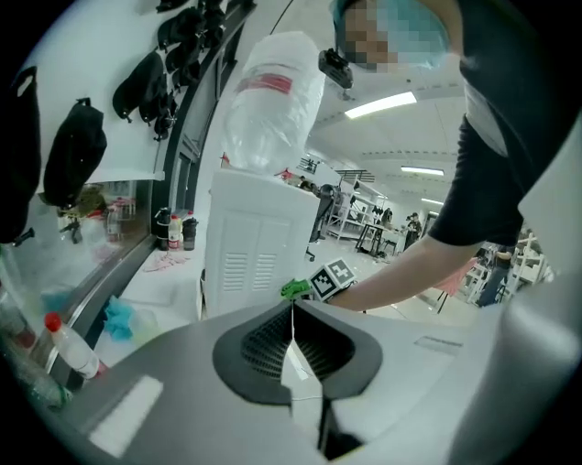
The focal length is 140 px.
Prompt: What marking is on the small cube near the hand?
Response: The cube has a black and white square marker pattern on it.

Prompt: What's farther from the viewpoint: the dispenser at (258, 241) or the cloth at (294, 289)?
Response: the cloth

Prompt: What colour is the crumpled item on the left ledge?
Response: The crumpled item on the left ledge is light blue.

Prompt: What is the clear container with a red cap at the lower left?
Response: Bottle

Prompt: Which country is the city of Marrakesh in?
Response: Marrakesh is in Morocco.

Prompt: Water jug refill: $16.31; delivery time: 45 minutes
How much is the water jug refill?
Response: The water jug refill costs $16.31.

